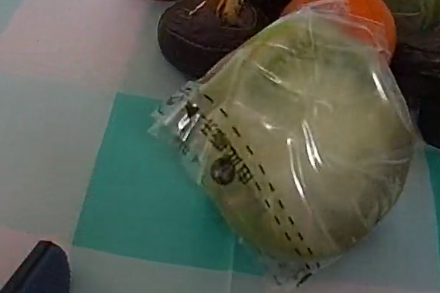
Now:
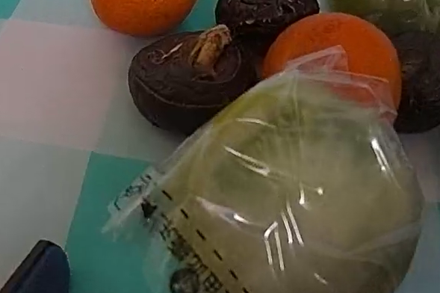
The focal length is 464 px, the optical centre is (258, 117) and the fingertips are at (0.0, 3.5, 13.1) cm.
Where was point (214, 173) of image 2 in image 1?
[246, 83]
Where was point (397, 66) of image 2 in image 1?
[392, 26]
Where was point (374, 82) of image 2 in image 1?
[372, 25]
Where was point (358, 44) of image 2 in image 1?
[359, 1]
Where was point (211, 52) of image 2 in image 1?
[234, 5]
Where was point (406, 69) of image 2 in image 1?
[398, 34]
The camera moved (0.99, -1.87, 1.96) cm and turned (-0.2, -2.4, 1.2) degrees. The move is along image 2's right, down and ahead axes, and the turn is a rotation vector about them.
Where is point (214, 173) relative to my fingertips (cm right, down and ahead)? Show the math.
Same point in image 1: (246, 83)
Lens distortion: small
Without the rotation = (246, 83) rotated by (0.2, 2.4, -1.2) degrees = (265, 81)
Disparity in y = 81 − 173 = -92 px
Pixels from centre = 81 − 117 = -36 px
Depth = (focal length × move down − pixels from centre × move ahead) / disparity = (464 × (-1.87) − (-36) × 1.96) / (-92) = (-867.68 − (-70.56)) / (-92) = -797.12 / (-92) = 8.7 cm
Right of the camera = (x − centre x) × depth / focal length = (214 − 258) × 8.7 / 464 = -0.8 cm
Down from the camera = (y − centre y) × depth / focal length = (173 − 117) × 8.7 / 464 = 1.0 cm
From the fingertips = (right, down, depth) − fingertips = (-0.8, 1.0, 8.7) − (0.0, 3.5, 13.1) = (-0.8, -2.5, -4.4) cm
Would the fingertips close on that exact spot? no
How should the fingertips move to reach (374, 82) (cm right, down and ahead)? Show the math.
Same point in image 1: (372, 25)
Lens distortion: small
Without the rotation = (372, 25) rotated by (0.2, 2.4, -1.2) degrees = (391, 20)
Disparity in y = 20 − 82 = -62 px
Pixels from centre = 20 − 117 = -97 px
Depth = (focal length × move down − pixels from centre × move ahead) / disparity = (464 × (-1.87) − (-97) × 1.96) / (-62) = (-867.68 − (-190.12)) / (-62) = -677.56 / (-62) = 10.9 cm
Right of the camera = (x − centre x) × depth / focal length = (374 − 258) × 10.9 / 464 = 2.7 cm
Down from the camera = (y − centre y) × depth / focal length = (82 − 117) × 10.9 / 464 = -0.8 cm
From the fingertips = (right, down, depth) − fingertips = (2.7, -0.8, 10.9) − (0.0, 3.5, 13.1) = (2.7, -4.3, -2.2) cm
Would the fingertips close on that exact spot? no
